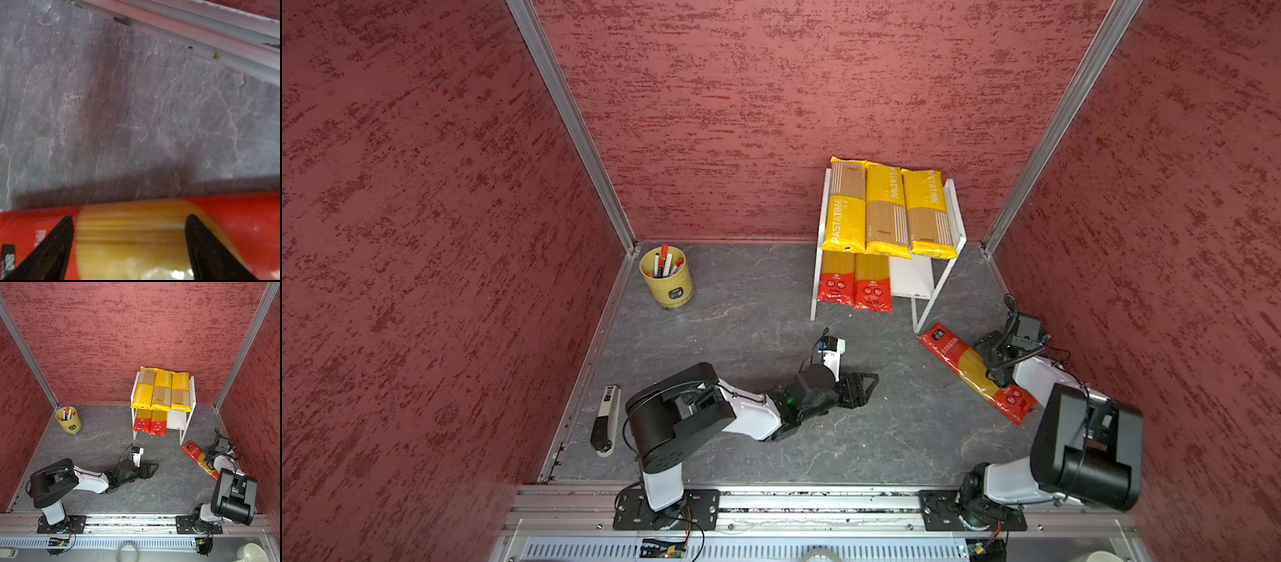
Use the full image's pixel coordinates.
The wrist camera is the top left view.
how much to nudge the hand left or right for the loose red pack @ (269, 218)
Right by 7.6 centimetres
